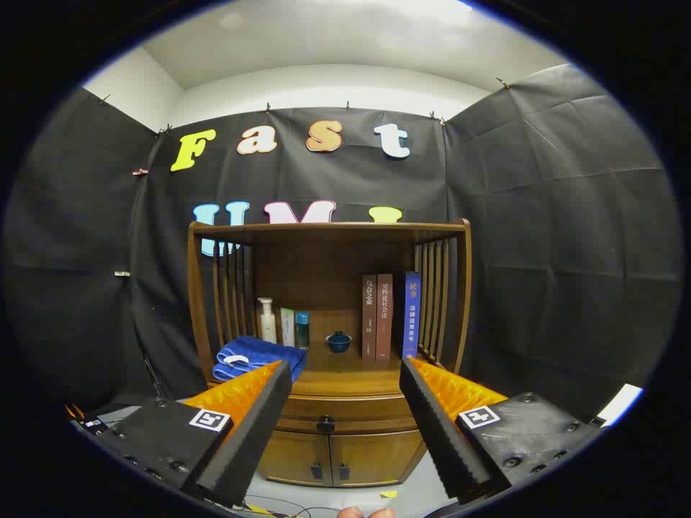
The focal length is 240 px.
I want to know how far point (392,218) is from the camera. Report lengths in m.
The depth is 1.127 metres.
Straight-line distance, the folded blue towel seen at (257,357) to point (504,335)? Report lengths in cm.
Roughly 91.1 centimetres in a straight line.
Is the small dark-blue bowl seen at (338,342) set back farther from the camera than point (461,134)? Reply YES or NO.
NO
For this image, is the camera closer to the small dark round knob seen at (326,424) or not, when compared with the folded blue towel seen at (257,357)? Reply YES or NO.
YES
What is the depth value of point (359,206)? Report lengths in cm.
It's 111.4 centimetres away.
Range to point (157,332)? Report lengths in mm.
It's about 980 millimetres away.
